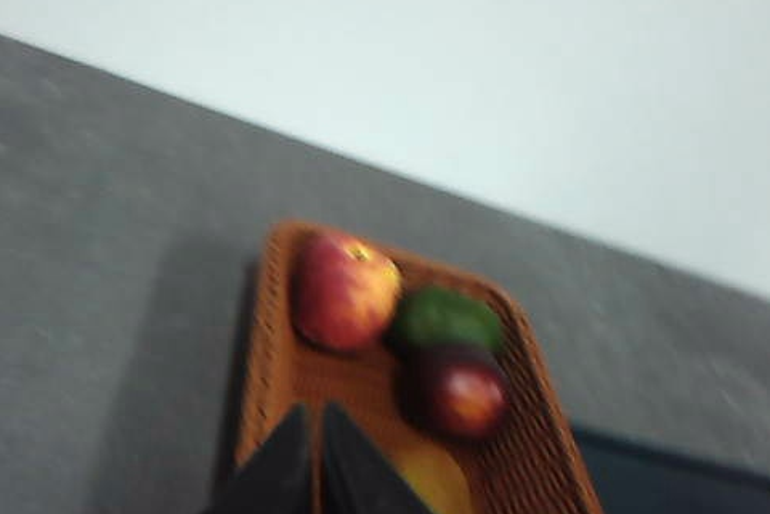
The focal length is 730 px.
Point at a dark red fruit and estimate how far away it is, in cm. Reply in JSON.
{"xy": [462, 392], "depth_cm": 42.8}
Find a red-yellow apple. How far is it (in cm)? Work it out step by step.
Position in the image: (344, 289)
Edge pixels: (320, 346), (361, 241)
Size in pixels = √((361 - 320)² + (346 - 241)²) = 113 px
Real size ≈ 7.4 cm
Distance from the camera = focal length · real size / size in pixels = 730 · 7.4 / 113 = 47.8 cm
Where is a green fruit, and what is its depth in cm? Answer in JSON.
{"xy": [445, 318], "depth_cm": 48.4}
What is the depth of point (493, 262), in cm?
71.9
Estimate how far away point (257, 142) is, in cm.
74.3
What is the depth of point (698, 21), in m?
0.731
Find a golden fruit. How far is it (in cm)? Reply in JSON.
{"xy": [433, 479], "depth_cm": 35.8}
